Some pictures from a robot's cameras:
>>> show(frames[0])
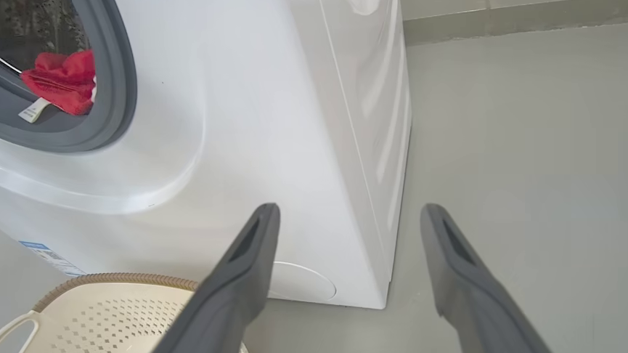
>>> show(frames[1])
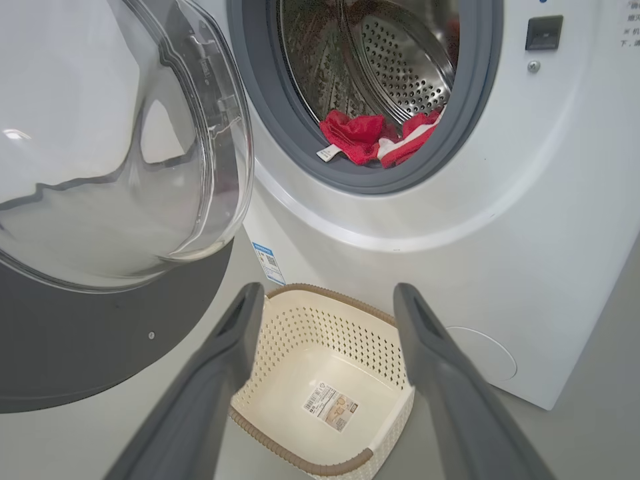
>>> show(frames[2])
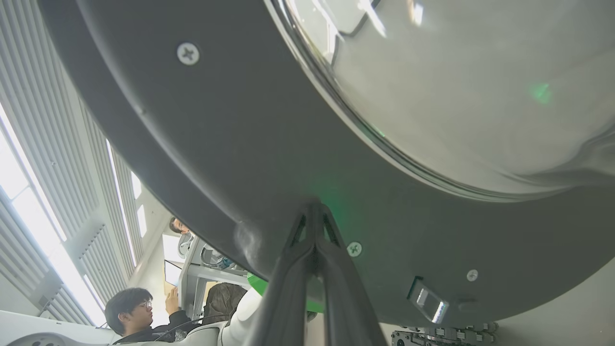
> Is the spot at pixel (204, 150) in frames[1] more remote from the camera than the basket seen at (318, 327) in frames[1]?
no
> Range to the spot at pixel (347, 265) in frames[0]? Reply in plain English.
It's about 370 millimetres away.
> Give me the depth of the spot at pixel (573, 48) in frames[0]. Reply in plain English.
The spot at pixel (573, 48) in frames[0] sits about 694 millimetres away.
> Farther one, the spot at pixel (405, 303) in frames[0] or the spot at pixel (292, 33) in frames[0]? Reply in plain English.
The spot at pixel (405, 303) in frames[0] is farther.
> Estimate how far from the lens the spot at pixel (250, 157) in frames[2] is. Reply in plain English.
Depth: 107 millimetres.
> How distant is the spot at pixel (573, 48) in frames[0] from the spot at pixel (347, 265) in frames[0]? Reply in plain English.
Roughly 706 millimetres.
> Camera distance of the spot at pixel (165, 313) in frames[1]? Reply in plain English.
336 millimetres.
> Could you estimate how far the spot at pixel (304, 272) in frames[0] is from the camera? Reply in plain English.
I'd estimate 406 millimetres.
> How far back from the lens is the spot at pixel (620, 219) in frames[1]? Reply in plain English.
Approximately 242 millimetres.
